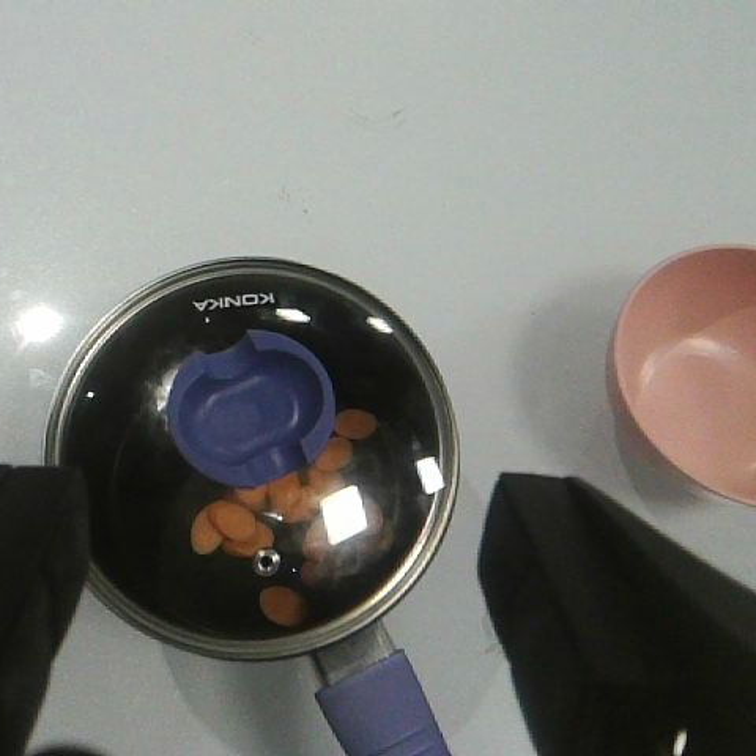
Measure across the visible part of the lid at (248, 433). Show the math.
Actual size: about 17.3 cm
Edge pixels: (189, 268), (324, 644)
Size in the image = sqrt((324 - 189)^2 + (644 - 268)^2) = 400 px
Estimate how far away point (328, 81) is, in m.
0.504
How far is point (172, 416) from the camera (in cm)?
27.9
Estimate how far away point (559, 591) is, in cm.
8.4
